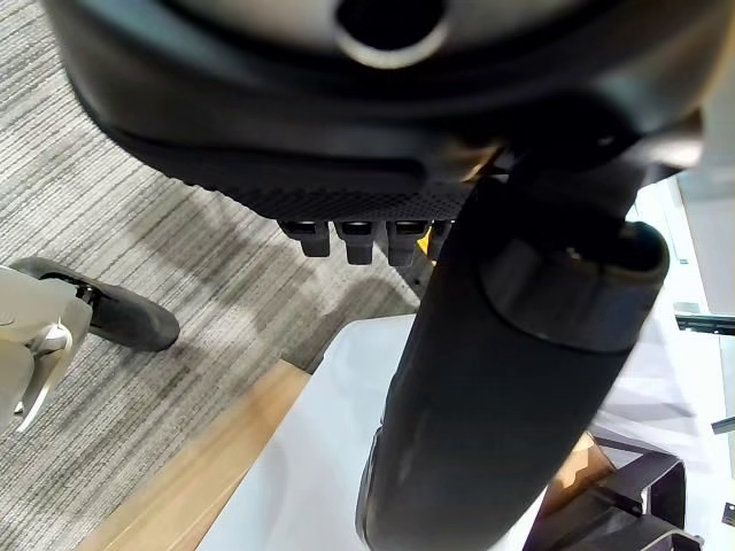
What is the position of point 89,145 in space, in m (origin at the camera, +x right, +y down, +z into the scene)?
(-0.396, -0.191, 0.466)

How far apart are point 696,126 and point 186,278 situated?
0.570 meters

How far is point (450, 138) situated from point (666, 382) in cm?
38.2

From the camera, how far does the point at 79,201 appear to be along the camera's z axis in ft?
1.525

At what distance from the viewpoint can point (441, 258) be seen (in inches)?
2.58

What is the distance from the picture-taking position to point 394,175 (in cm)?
6.1

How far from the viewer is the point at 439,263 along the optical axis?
66mm

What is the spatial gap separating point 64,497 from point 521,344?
0.642 m

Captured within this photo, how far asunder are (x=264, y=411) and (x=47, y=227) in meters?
0.371

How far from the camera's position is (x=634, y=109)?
0.153 feet

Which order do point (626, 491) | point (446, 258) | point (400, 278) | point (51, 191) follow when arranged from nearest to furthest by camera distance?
point (446, 258) < point (626, 491) < point (51, 191) < point (400, 278)

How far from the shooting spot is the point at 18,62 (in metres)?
0.439

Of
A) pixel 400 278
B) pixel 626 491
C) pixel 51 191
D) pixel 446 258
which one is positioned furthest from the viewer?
pixel 400 278

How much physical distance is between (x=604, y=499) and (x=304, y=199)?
405mm

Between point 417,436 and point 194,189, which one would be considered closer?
point 417,436

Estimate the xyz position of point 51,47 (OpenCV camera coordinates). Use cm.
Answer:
(-44.9, -32.4, 45.8)

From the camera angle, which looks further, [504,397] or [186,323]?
[186,323]

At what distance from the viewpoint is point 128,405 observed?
0.479 m

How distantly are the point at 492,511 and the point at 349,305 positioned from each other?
1.857 ft

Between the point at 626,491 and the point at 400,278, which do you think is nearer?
the point at 626,491

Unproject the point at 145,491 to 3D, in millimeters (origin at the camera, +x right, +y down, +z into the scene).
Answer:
(-327, 279, 476)

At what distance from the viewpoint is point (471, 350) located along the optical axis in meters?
0.064

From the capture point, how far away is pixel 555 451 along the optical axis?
0.070m
